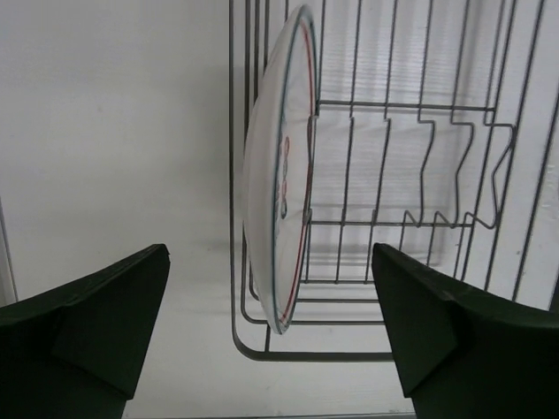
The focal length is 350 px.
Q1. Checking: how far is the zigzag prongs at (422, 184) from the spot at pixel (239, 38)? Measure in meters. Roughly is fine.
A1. around 0.22 m

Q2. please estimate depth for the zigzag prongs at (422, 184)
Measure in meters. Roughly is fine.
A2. around 0.34 m

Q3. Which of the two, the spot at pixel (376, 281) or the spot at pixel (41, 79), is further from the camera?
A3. the spot at pixel (41, 79)

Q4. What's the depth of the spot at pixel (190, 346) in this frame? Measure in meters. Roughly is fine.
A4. around 0.37 m

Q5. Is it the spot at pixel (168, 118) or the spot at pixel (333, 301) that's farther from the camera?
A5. the spot at pixel (333, 301)

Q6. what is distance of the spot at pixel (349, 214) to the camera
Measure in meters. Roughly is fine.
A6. around 0.35 m

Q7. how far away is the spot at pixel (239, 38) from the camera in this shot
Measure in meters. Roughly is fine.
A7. around 0.30 m

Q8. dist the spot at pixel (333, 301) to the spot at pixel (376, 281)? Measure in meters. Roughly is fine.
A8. around 0.24 m

